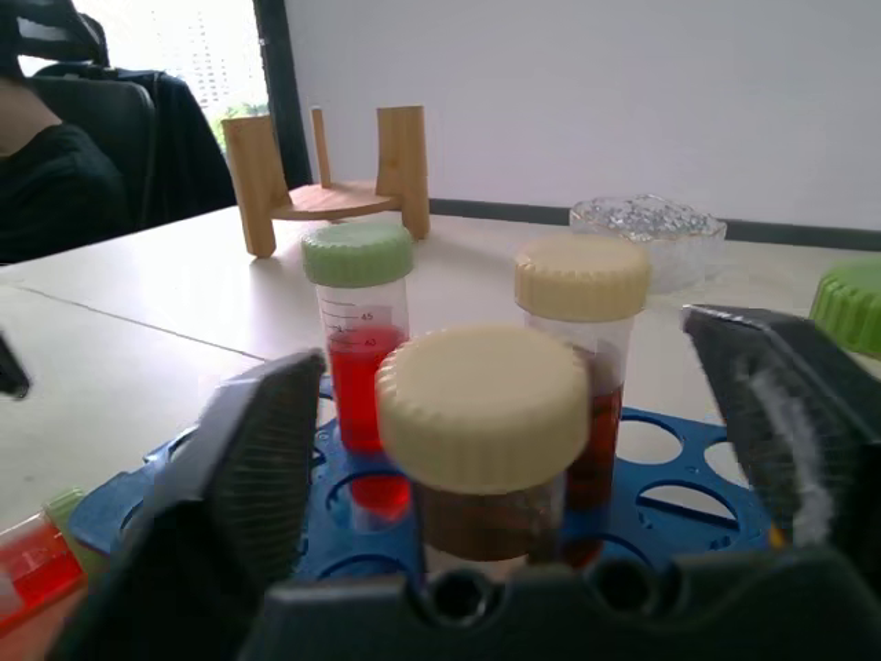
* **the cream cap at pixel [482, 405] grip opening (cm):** 3.2
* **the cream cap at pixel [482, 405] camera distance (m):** 0.077
